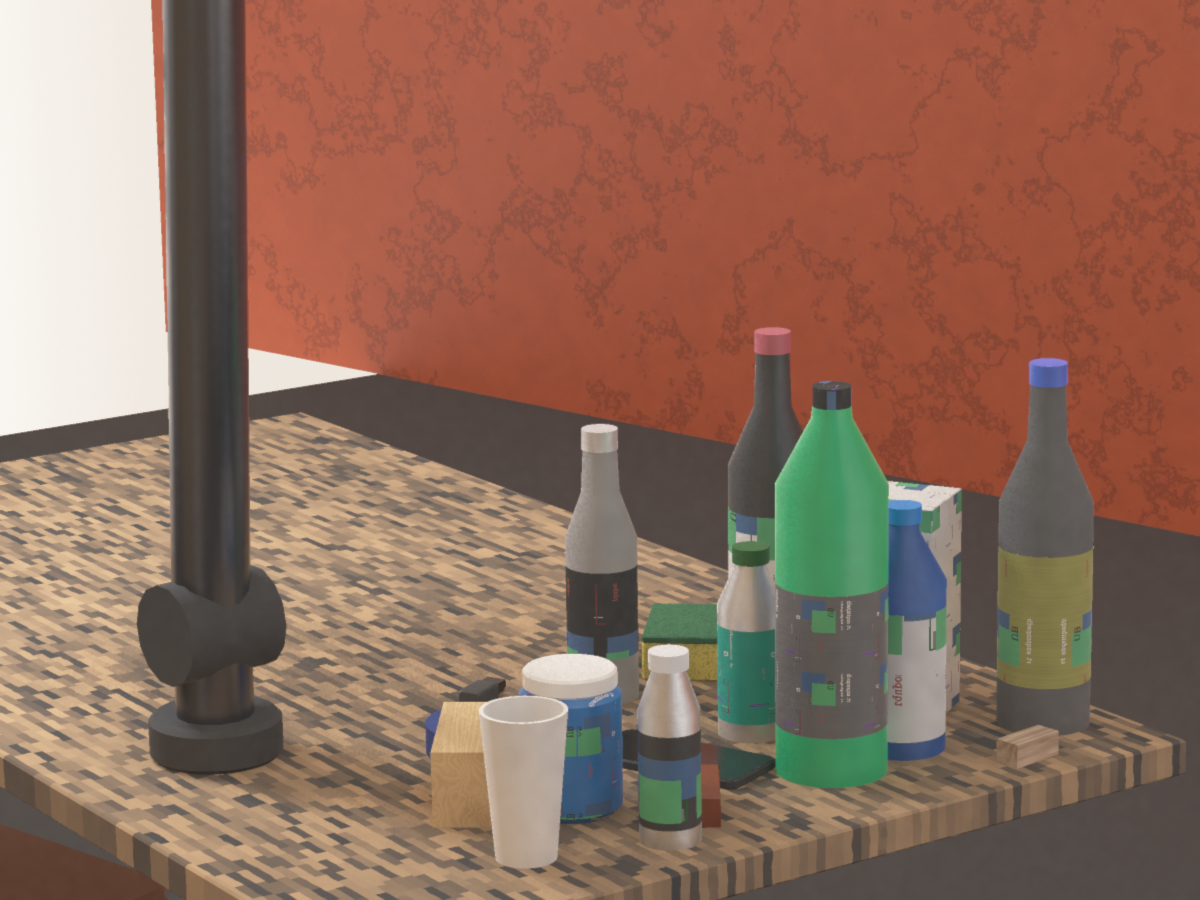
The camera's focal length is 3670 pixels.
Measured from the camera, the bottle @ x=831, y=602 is 2.81 metres away.
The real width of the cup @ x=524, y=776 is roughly 0.05 metres.
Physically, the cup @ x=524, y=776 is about 0.13 metres in length.
